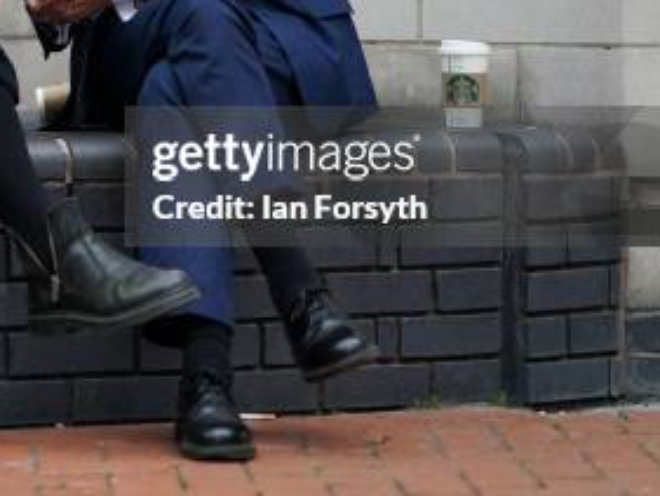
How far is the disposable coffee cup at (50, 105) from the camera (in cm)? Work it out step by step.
Opposite edges: (50, 84), (50, 126)
Physical size: about 10.1 cm
Apparent size = 126 - 84 = 42 px
Focal length: about 2680 px
Depth = focal length * physical size / apparent size = 2680 * 10.1 / 42 = 644.5 cm
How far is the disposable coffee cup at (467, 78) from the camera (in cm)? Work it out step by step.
Opposite edges: (463, 39), (463, 128)
Physical size: about 22.8 cm
Apparent size = 128 - 39 = 89 px
Depth = focal length * physical size / apparent size = 2680 * 22.8 / 89 = 686.6 cm
